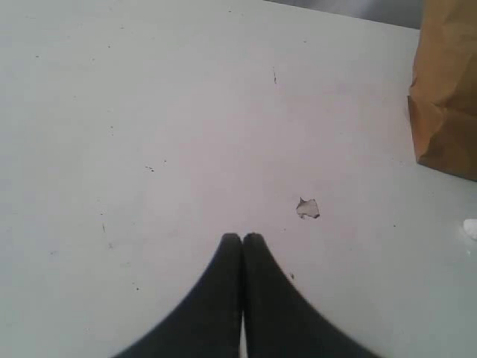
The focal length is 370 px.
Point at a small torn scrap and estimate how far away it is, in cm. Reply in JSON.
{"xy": [307, 208], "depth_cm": 31.8}
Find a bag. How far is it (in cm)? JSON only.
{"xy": [443, 98], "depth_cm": 36.1}
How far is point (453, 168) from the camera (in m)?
0.386
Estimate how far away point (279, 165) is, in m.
0.353
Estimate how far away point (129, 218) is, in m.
0.280
